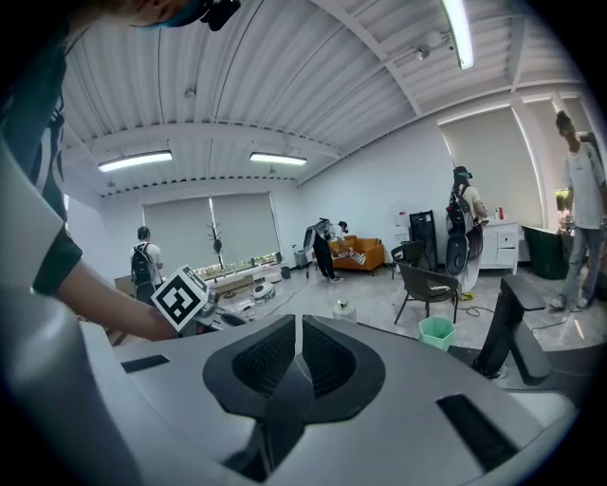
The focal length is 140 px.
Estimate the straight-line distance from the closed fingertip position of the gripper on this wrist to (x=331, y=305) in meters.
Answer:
2.002

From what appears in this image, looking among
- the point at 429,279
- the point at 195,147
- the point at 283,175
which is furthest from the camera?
the point at 283,175

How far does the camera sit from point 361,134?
2386 mm

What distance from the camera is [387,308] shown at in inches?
57.66

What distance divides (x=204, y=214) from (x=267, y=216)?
1718 millimetres

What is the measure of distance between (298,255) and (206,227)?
2607mm

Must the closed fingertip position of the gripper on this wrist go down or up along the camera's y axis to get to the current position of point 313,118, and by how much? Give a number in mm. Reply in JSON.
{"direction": "up", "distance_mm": 2059}

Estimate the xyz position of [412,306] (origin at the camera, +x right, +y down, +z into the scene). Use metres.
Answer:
(1.285, 0.725, 1.349)

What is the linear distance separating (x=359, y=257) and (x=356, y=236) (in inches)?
27.43

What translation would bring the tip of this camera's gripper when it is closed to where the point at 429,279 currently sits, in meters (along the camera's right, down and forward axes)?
(0.949, 0.211, 0.730)

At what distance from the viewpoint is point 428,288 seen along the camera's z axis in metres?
0.845

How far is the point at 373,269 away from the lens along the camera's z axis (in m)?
2.642

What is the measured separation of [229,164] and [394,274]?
156.56 inches

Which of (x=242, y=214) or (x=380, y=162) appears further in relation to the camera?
(x=242, y=214)

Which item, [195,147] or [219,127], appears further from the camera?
[195,147]

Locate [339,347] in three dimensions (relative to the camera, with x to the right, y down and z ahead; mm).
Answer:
(24, 66, 78)

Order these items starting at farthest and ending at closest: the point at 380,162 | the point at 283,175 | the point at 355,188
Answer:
the point at 283,175, the point at 355,188, the point at 380,162

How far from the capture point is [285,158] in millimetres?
2423

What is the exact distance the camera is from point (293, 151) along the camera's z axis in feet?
9.103

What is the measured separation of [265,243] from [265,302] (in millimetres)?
2018

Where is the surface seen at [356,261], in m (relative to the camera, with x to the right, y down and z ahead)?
(1.084, 0.352, 2.733)

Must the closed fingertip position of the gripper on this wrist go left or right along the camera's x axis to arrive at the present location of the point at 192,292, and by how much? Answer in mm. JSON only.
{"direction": "left", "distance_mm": 152}

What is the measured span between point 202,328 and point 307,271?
12.061ft

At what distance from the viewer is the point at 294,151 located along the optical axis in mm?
2782

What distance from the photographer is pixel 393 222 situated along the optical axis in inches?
96.14

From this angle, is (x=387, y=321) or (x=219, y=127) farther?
(x=219, y=127)

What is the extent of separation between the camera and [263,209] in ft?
13.139
